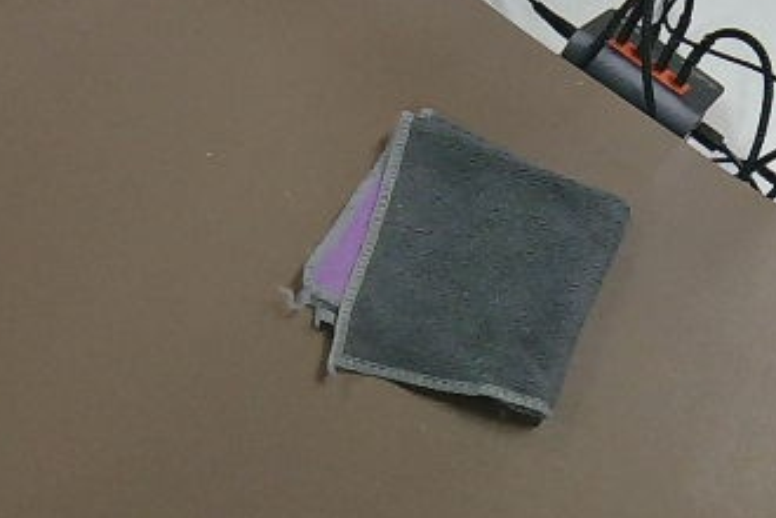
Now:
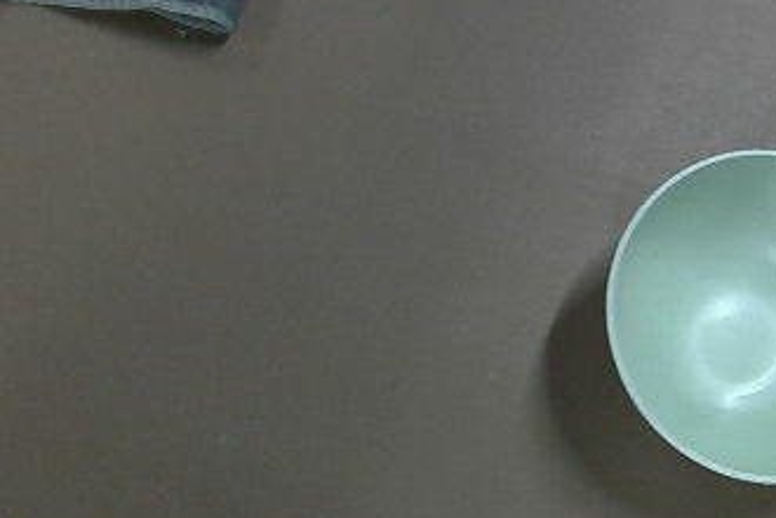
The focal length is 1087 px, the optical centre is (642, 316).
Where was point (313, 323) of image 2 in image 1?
out of view
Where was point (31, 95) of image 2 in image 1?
[369, 463]
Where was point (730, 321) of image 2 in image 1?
out of view
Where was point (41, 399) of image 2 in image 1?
out of view
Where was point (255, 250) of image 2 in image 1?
out of view
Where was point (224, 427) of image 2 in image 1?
out of view
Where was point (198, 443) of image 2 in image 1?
out of view
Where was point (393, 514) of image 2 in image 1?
out of view
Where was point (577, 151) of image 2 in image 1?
out of view
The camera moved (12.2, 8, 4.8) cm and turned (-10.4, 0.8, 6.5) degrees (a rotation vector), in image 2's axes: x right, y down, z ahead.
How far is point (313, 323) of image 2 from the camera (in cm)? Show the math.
Match in image 1: out of view, so can't triangulate
Estimated depth ≈ 44.6 cm
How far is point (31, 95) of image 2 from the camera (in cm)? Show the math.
Match in image 1: (369, 463)
Lens distortion: small
Without the rotation = (369, 463) rotated by (10.4, -0.8, -6.5) degrees = (363, 296)
Parallax in x = 363 - 31 = 332 px
Pixels from centre = 363 - 642 = -279 px
Depth = (focal length × move right - pixels from centre × move ahead) / parallax = (1087 × 12.2 - (-279) × 4.8) / 332 = (13261.4 - (-1339.2)) / 332 = 14600.6 / 332 = 44.0 cm
